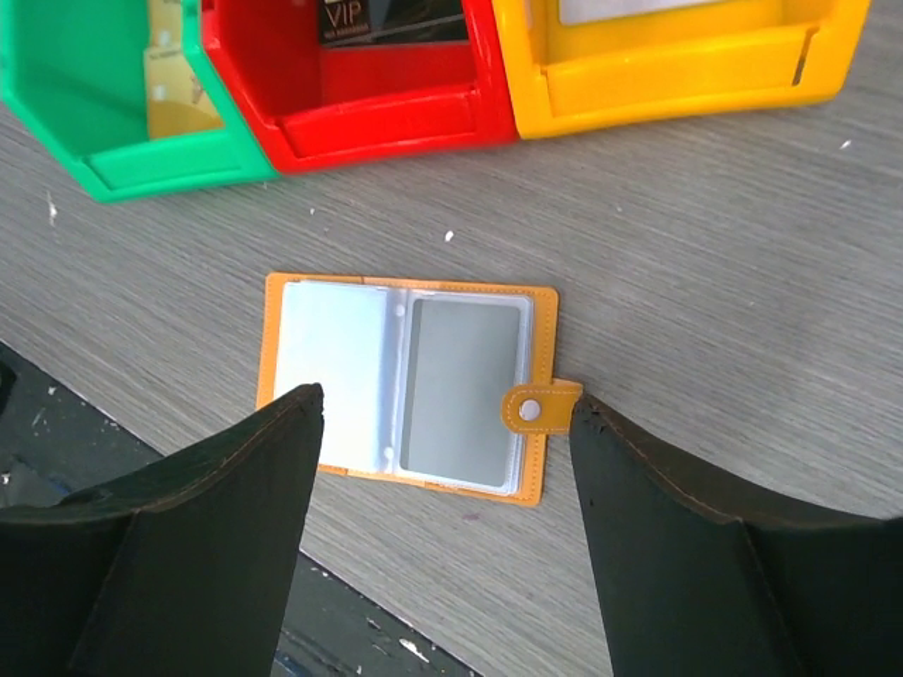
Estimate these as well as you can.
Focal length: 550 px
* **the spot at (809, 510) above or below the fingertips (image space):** Below.
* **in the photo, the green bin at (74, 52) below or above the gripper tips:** Above.
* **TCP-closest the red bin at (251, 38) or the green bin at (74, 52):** The red bin.
